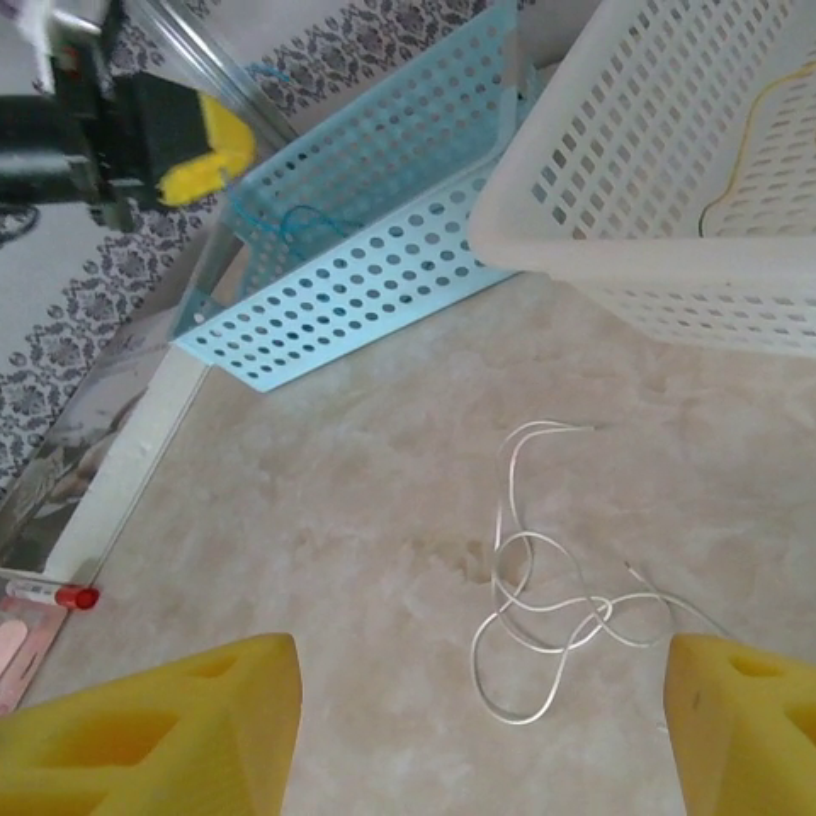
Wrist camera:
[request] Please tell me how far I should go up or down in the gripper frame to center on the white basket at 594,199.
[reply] up: 2.8 centimetres
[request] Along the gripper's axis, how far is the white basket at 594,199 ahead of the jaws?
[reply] about 25.2 centimetres
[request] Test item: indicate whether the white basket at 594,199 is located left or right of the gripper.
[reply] right
